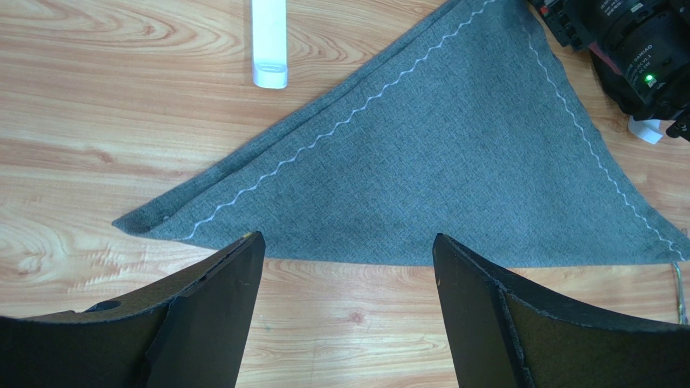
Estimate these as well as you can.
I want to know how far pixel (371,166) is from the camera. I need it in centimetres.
35.8 cm
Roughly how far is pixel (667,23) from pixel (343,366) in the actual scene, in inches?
15.7 in
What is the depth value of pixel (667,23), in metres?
0.256 m
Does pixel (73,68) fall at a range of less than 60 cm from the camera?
Yep
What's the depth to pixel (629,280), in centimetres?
47.7 cm
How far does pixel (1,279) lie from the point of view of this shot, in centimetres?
27.3 cm
